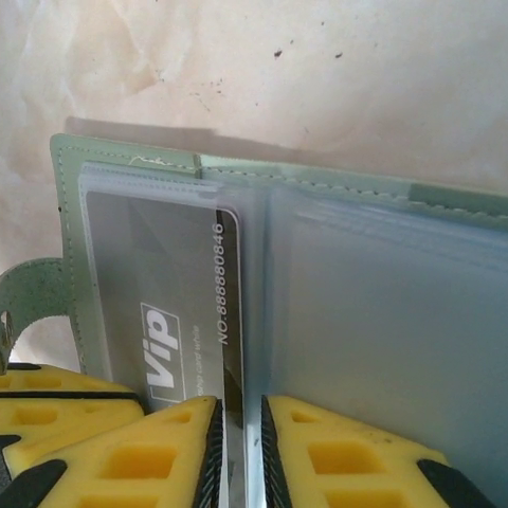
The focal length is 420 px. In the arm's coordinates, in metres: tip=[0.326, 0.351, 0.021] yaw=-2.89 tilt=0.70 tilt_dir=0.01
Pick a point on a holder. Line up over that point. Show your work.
Holder: pixel (64, 202)
Going straight down, the gripper lands at: (251, 409)
Error right in the picture ≈ -0.070 m
Error up in the picture ≈ 0.041 m
Picture right, in the arm's axes = (cos(yaw), sin(yaw)) = (cos(-2.89), sin(-2.89)) = (-0.969, -0.249)
Picture up, in the arm's axes = (-sin(yaw), cos(yaw)) = (0.249, -0.969)
Move = error right × picture right + error up × picture up = -0.070 × (-0.969, -0.249) + 0.041 × (0.249, -0.969) = (0.078, -0.022) m
Goal = tip + move = (0.326, 0.351) + (0.078, -0.022) = (0.404, 0.329) m
Distance to move = √(0.078² + (-0.022)²) = 0.081 m
Lined up to begin with (within 0.02 m)? 0.081 ≥ 0.02, so no
